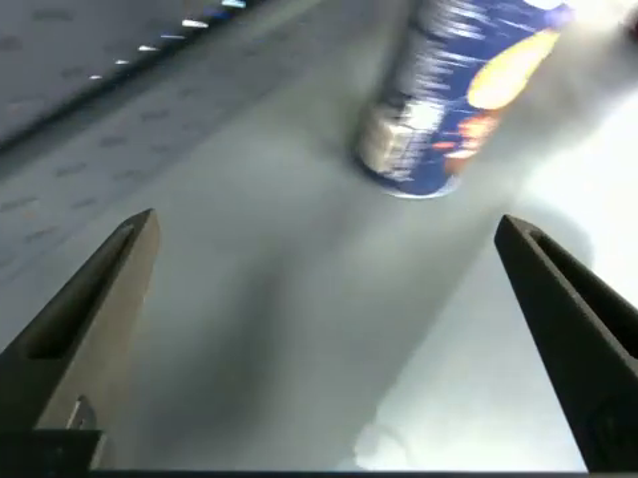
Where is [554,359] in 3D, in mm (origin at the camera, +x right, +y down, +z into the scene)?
(53, 27, 101)

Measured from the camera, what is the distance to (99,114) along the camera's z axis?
20.8cm

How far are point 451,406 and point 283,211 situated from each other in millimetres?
134

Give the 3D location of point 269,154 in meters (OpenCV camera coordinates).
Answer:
(-0.032, -0.053, 0.278)

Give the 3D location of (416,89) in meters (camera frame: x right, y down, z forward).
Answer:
(0.044, -0.068, 0.204)

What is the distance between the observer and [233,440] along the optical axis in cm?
18.3

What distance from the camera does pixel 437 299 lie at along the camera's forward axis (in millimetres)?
237

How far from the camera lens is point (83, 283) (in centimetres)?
9.1

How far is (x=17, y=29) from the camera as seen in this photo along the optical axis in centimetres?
15.8

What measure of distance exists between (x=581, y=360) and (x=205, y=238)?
18.7cm

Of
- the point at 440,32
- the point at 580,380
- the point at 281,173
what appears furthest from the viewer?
the point at 281,173

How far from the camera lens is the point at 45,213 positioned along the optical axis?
0.207m

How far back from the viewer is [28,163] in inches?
7.37

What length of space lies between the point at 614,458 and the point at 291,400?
0.445ft

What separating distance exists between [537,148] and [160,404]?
0.977 feet

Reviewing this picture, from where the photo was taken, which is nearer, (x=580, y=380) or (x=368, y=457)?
(x=580, y=380)

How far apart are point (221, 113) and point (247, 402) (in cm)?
17.9

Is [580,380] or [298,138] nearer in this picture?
[580,380]

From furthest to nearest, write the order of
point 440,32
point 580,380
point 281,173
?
1. point 281,173
2. point 440,32
3. point 580,380

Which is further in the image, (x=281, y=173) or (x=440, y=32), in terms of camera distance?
(x=281, y=173)

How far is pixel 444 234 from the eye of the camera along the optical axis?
26.4cm

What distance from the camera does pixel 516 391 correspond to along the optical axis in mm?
215

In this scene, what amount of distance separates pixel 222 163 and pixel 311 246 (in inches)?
3.08
